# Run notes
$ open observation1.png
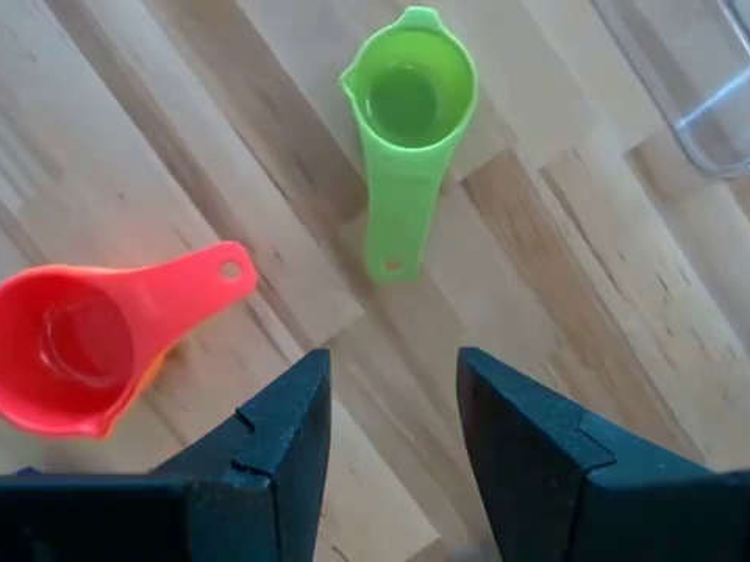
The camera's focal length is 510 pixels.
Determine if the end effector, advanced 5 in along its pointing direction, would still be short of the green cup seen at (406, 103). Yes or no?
Yes.
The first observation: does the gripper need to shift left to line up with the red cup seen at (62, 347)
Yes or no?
Yes.
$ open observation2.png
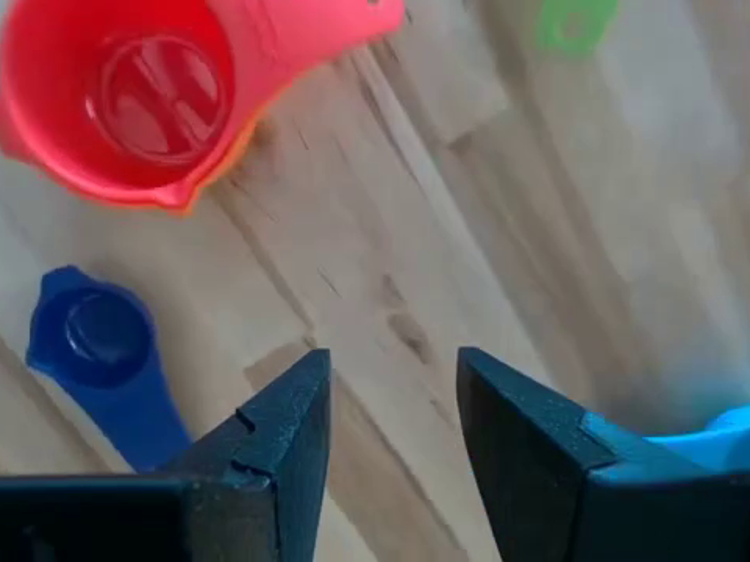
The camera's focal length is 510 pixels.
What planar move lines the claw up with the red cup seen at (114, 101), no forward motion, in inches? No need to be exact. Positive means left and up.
[4, 2]
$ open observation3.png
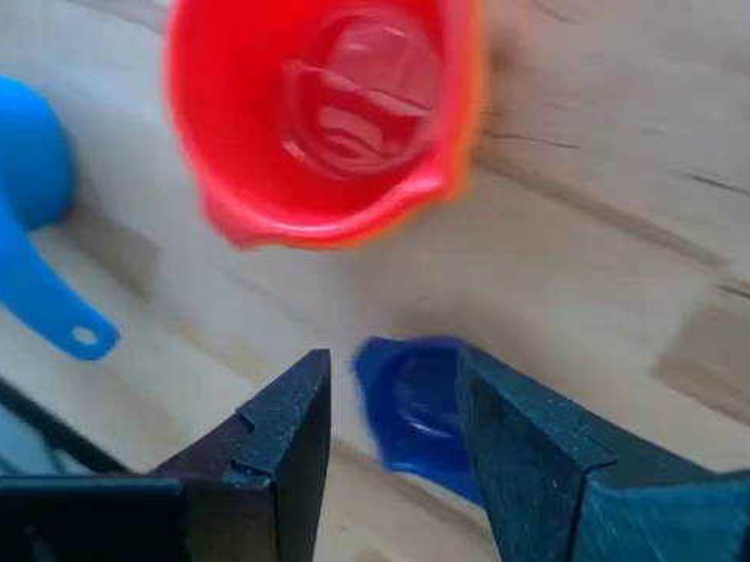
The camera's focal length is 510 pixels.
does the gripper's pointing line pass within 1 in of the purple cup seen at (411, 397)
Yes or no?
No.
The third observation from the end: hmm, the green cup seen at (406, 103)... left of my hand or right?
right
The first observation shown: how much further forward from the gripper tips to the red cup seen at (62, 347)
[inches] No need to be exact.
6
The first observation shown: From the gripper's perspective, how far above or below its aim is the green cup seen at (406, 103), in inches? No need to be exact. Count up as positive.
2
